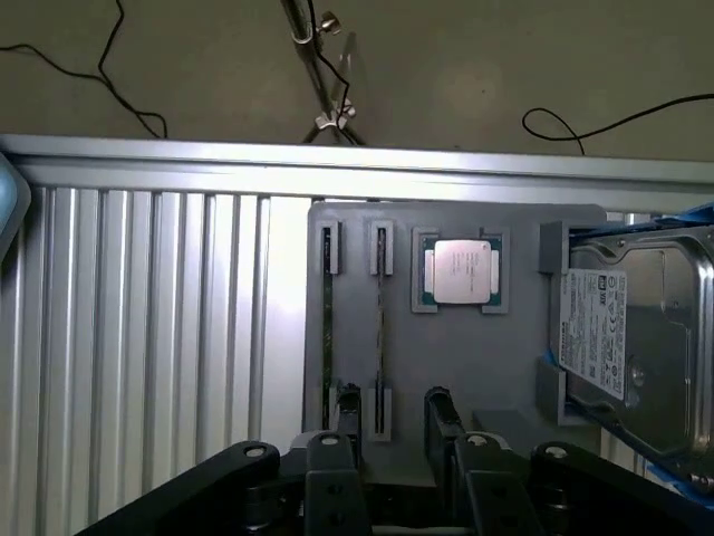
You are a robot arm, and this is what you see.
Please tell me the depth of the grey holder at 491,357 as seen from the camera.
Roughly 30.2 cm.

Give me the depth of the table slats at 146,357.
Roughly 31.8 cm.

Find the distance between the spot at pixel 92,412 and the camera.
Roughly 32.0 cm.

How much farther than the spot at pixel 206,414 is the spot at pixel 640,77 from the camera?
Roughly 83.4 cm.

